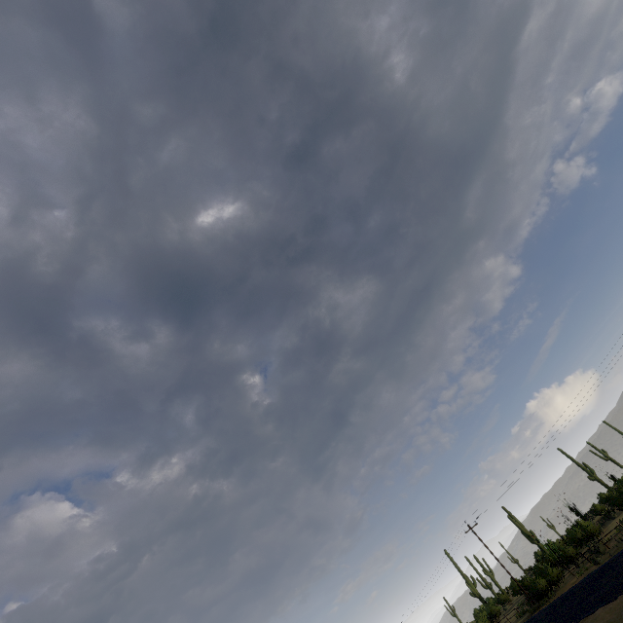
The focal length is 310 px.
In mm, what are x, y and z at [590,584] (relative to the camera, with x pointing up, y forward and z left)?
(-18805, 21453, -19207)

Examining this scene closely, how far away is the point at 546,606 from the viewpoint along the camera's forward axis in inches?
1064

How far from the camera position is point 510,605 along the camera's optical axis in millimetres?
48906

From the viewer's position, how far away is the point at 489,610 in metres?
48.2

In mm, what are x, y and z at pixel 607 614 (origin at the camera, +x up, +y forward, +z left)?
(-14693, 15094, -14363)

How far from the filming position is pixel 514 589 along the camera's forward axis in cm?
4544

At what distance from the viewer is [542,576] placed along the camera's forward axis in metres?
29.9

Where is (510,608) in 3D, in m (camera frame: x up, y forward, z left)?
(-44.60, 46.72, -29.86)

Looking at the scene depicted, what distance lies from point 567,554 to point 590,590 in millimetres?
17096

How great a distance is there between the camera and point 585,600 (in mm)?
19438

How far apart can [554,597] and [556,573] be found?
7.02 feet

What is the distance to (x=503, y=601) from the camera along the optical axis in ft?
172

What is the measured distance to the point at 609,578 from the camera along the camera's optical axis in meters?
18.9

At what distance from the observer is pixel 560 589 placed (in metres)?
28.8
